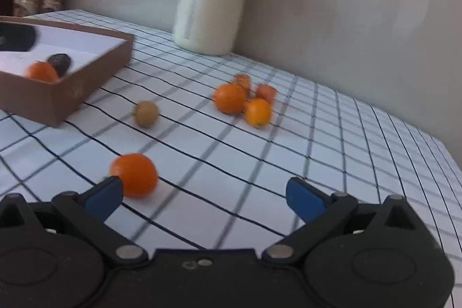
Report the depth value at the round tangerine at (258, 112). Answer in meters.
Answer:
Depth: 0.290 m.
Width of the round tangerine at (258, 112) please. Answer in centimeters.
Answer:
3.1 cm, roughly.
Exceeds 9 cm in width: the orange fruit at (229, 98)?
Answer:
no
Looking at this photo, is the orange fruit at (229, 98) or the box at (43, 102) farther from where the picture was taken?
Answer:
The orange fruit.
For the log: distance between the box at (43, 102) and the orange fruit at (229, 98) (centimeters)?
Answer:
Close to 20.6 cm.
